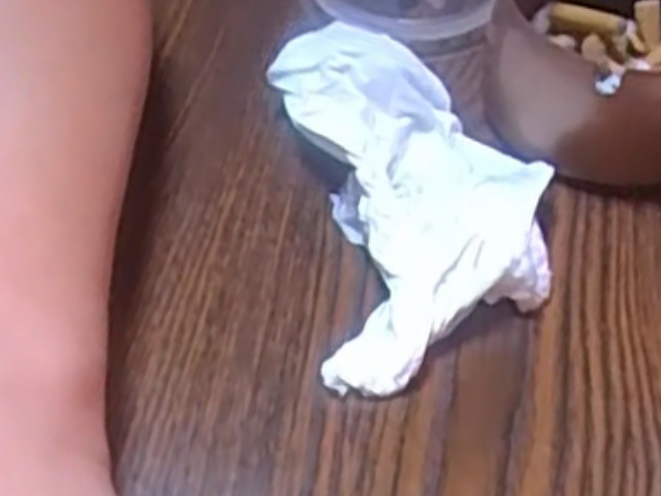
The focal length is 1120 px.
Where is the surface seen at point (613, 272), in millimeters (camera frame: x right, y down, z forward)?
(89, 8, 362)

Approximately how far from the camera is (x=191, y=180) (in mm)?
382

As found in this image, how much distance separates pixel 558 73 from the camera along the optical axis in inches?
14.76

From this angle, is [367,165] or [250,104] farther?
[250,104]

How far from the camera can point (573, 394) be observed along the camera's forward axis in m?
0.324

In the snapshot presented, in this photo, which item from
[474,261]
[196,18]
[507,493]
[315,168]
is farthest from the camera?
[196,18]

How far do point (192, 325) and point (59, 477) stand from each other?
0.301 feet

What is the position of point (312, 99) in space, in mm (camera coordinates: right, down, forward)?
(-6, -51, 382)

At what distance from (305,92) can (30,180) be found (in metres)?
0.126

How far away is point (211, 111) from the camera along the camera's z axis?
407mm

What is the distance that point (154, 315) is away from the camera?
339 millimetres

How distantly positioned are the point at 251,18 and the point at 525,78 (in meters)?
0.116

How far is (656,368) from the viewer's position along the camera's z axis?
333mm

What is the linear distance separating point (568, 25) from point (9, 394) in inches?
9.96

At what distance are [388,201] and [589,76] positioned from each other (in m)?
0.078

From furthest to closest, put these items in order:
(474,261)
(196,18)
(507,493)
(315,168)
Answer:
(196,18)
(315,168)
(474,261)
(507,493)

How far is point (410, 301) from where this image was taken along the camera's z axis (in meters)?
0.332

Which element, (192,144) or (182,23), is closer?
(192,144)

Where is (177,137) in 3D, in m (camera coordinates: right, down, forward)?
(-0.055, -0.040, 0.398)

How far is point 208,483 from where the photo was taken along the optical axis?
0.980ft

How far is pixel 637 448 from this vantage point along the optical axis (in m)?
0.316

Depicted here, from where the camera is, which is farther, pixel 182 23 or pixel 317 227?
pixel 182 23

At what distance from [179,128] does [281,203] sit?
0.056m
